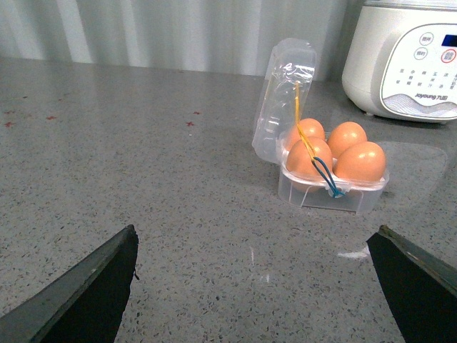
Query: Determine whether the box near x=335, y=200 is within 37 cm of the end-effector fingertips.
Result: Yes.
